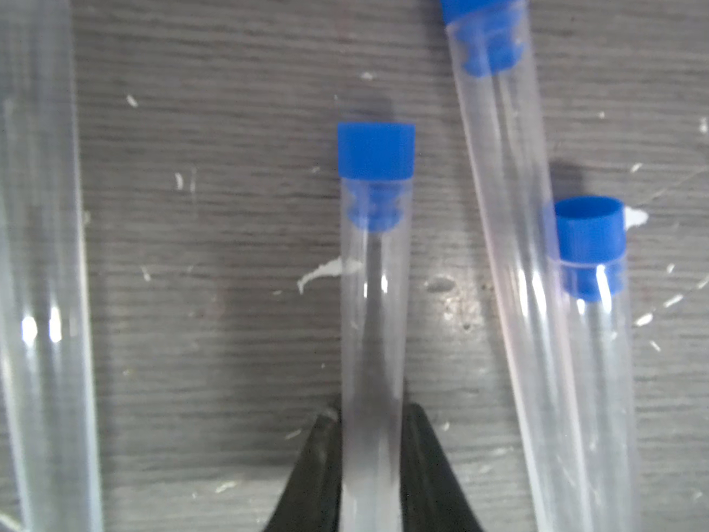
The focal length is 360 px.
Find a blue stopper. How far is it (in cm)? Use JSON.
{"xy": [591, 231], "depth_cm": 8.0}
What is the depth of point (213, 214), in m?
0.081
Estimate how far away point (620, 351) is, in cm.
9.9
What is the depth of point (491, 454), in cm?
10.6
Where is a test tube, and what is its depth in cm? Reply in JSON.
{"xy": [10, 14], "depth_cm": 6.7}
